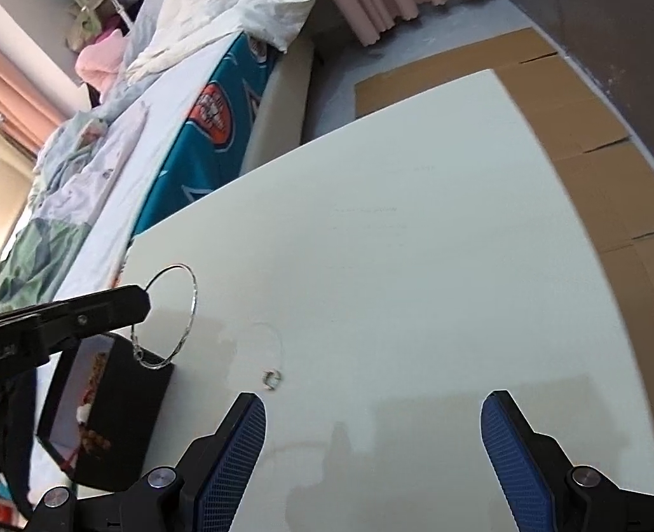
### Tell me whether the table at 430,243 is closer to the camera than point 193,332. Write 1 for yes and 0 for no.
1

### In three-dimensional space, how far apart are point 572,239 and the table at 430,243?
8.2 cm

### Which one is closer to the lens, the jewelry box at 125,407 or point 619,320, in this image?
Point 619,320

